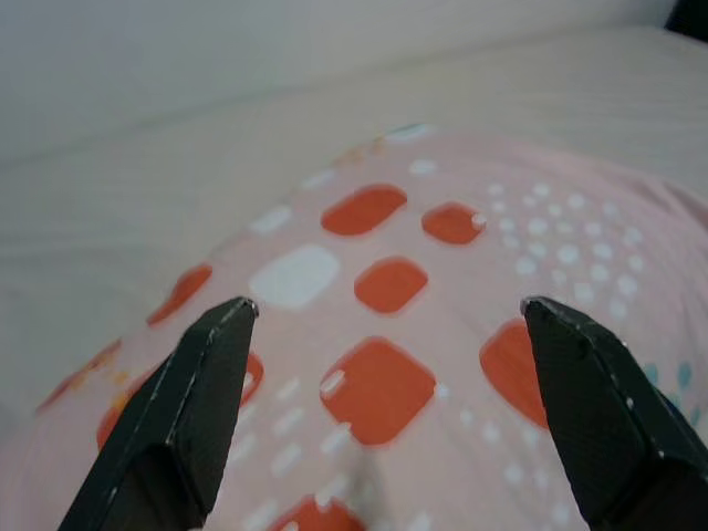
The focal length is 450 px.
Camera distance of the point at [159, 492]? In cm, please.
6.8cm
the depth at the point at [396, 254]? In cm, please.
30.0cm
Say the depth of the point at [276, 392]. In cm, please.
23.9cm
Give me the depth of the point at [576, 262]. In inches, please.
11.8in
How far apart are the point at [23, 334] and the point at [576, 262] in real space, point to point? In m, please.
0.550m
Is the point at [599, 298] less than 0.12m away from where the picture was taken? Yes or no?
No
